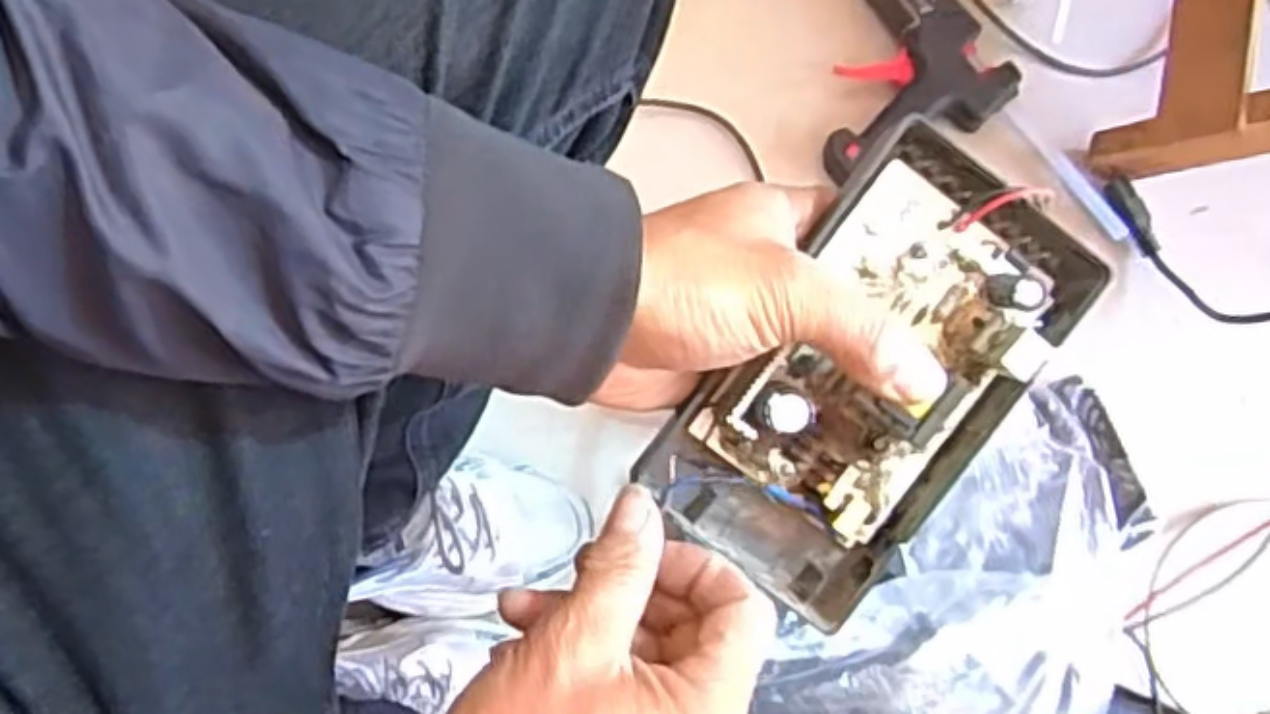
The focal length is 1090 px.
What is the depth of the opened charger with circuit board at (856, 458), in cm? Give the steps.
Endpoints: (1016, 187), (732, 564)
True size: about 17.2 cm
Apparent size = sqrt((1016 - 732)^2 + (564 - 187)^2) = 472 px
Depth = focal length * true size / apparent size = 1090 * 17.2 / 472 = 39.7 cm
